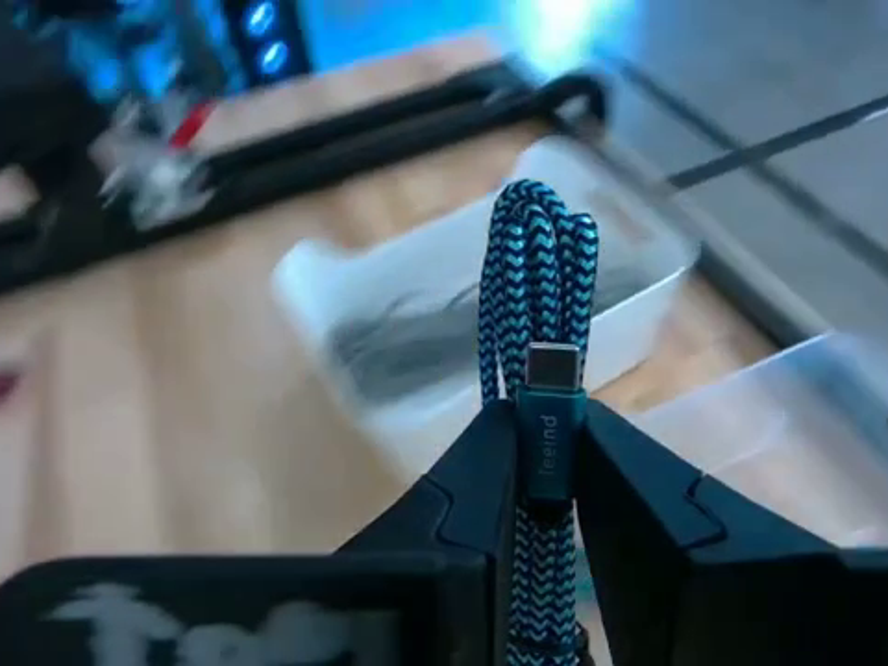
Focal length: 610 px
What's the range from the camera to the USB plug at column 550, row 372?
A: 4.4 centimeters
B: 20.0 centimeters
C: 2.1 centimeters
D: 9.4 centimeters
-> D
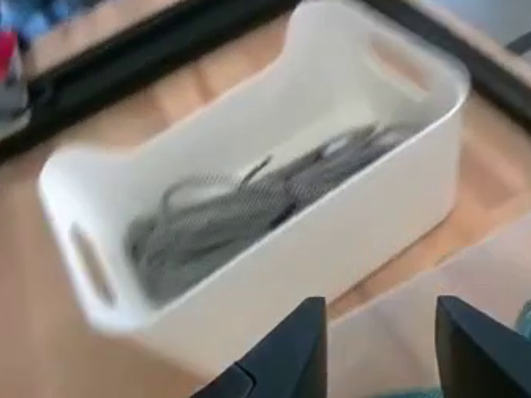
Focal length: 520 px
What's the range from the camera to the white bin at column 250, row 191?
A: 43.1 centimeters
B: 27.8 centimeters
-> B
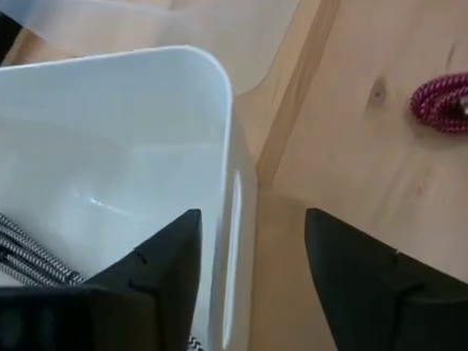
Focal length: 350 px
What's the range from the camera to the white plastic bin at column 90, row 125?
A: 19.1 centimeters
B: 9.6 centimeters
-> A
